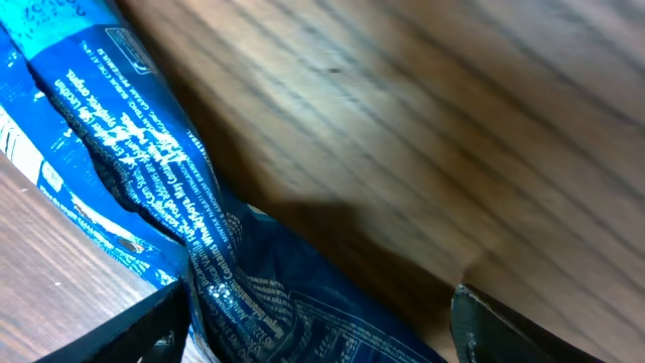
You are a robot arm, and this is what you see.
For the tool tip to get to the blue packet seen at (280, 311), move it 0.4 in to the left, 0.0 in down and 0.1 in back.
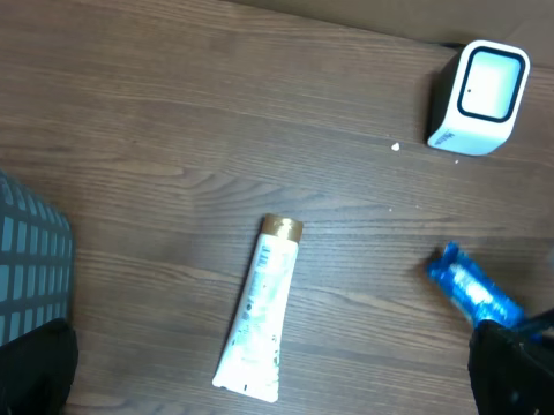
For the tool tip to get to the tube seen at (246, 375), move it 0.9 in to the left, 11.5 in down and 9.2 in forward.
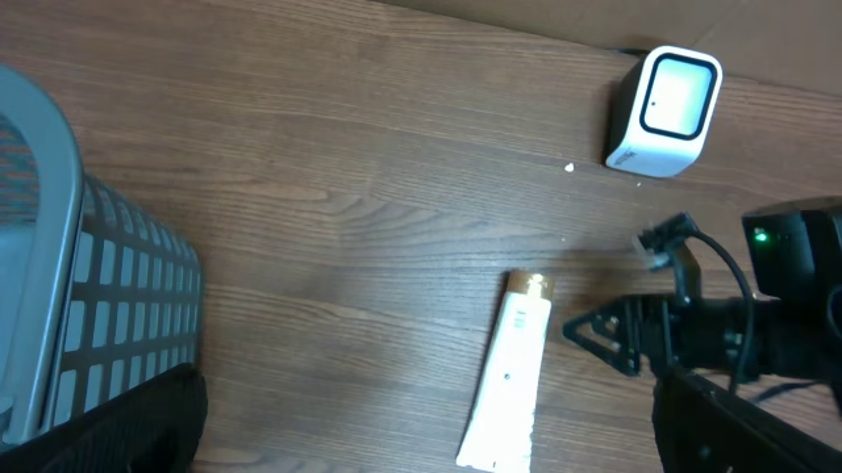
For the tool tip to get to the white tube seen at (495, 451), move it 3.0 in to the right, 12.9 in down and 9.2 in forward.
